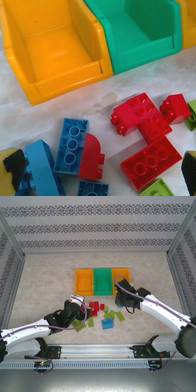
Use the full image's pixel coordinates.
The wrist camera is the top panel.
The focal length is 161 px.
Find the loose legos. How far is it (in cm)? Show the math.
Pixel: (149, 161)
Opposite edges: (127, 178), (172, 145)
Size in the image = sqrt((172 - 127)^2 + (178 - 145)^2) = 56 px
Physical size: about 6.5 cm
Depth = focal length * physical size / size in the image = 161 * 6.5 / 56 = 18.7 cm
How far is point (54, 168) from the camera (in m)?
0.17
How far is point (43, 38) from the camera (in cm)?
30.5
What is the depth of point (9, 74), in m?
0.27
